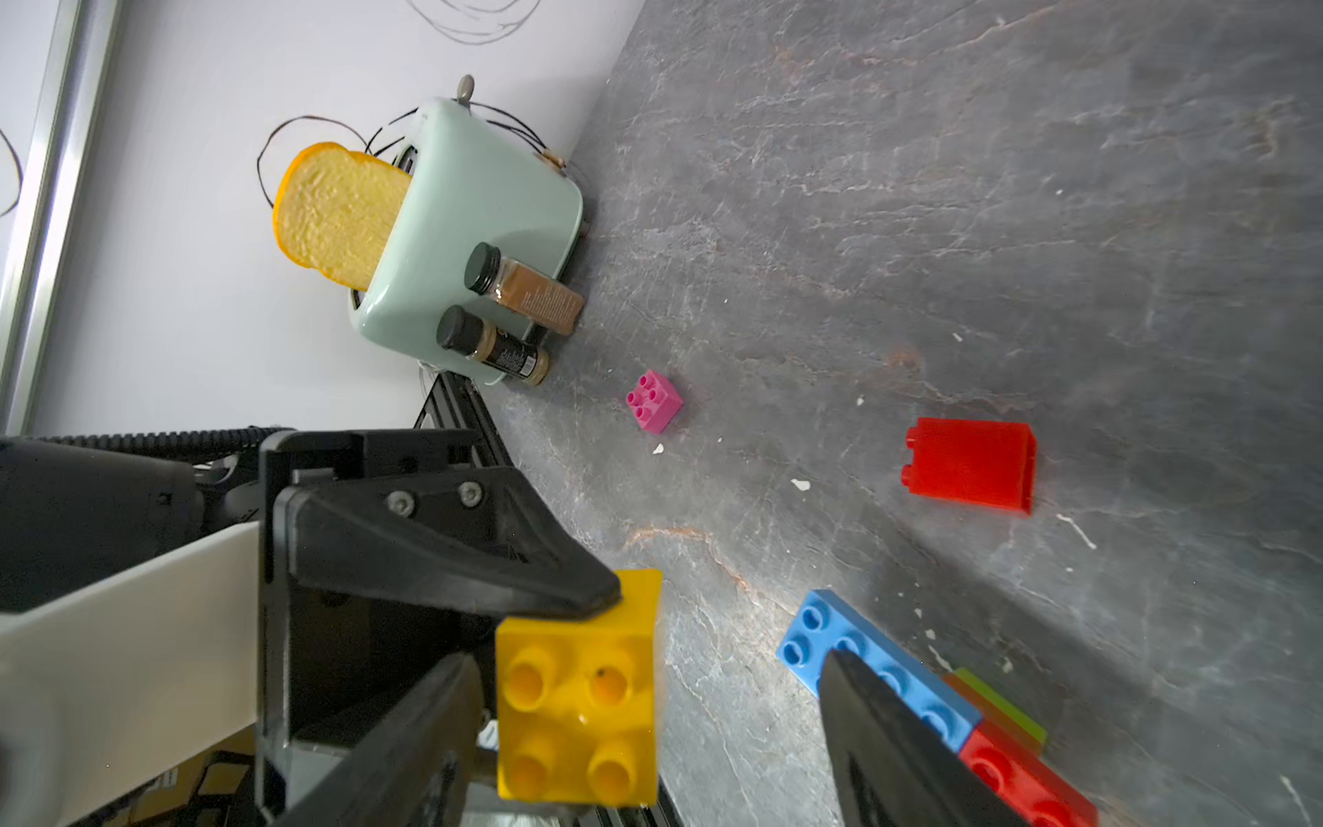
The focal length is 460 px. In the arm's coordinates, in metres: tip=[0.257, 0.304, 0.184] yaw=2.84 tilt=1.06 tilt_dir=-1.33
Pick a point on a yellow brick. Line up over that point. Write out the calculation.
Yellow brick: at (576, 670)
Spot straight below the gripper: (651, 675)
Offset right in the image ≈ -0.008 m
Offset up in the image ≈ 0.002 m
Image right, in the arm's axes = (cos(yaw), sin(yaw)) = (cos(2.84), sin(2.84)) = (-0.955, 0.297)
Image up, in the arm's axes = (-sin(yaw), cos(yaw)) = (-0.297, -0.955)
Move = offset right × image right + offset up × image up = -0.008 × (-0.955, 0.297) + 0.002 × (-0.297, -0.955) = (0.007, -0.004) m
Target = tip + move = (0.257, 0.304) + (0.007, -0.004) = (0.264, 0.300) m
Distance to move = √(0.007² + (-0.004)²) = 0.008 m
Lined up before moving (within 0.02 m)? 0.008 < 0.02, so yes
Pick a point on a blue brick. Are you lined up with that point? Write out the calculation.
Blue brick: at (829, 627)
Spot straight below the gripper: (651, 675)
Offset right in the image ≈ -0.011 m (measured parallel to the ground, though from here the point appears right of the landing spot)
Offset up in the image ≈ 0.007 m
Image right, in the arm's axes = (cos(yaw), sin(yaw)) = (cos(2.84), sin(2.84)) = (-0.955, 0.297)
Image up, in the arm's axes = (-sin(yaw), cos(yaw)) = (-0.297, -0.955)
Move = offset right × image right + offset up × image up = -0.011 × (-0.955, 0.297) + 0.007 × (-0.297, -0.955) = (0.008, -0.010) m
Target = tip + move = (0.257, 0.304) + (0.008, -0.010) = (0.265, 0.294) m
Distance to move = √(0.008² + (-0.010)²) = 0.013 m
Lined up (within 0.02 m)? 0.013 < 0.02, so yes
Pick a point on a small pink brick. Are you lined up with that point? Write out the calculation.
Small pink brick: at (654, 403)
Spot straight below the gripper: (651, 675)
Offset right in the image ≈ -0.137 m
Offset up in the image ≈ 0.143 m
Image right, in the arm's axes = (cos(yaw), sin(yaw)) = (cos(2.84), sin(2.84)) = (-0.955, 0.297)
Image up, in the arm's axes = (-sin(yaw), cos(yaw)) = (-0.297, -0.955)
Move = offset right × image right + offset up × image up = -0.137 × (-0.955, 0.297) + 0.143 × (-0.297, -0.955) = (0.088, -0.177) m
Target = tip + move = (0.257, 0.304) + (0.088, -0.177) = (0.345, 0.127) m
Distance to move = √(0.088² + (-0.177)²) = 0.198 m
Lined up (within 0.02 m)? 0.198 ≥ 0.02, so no
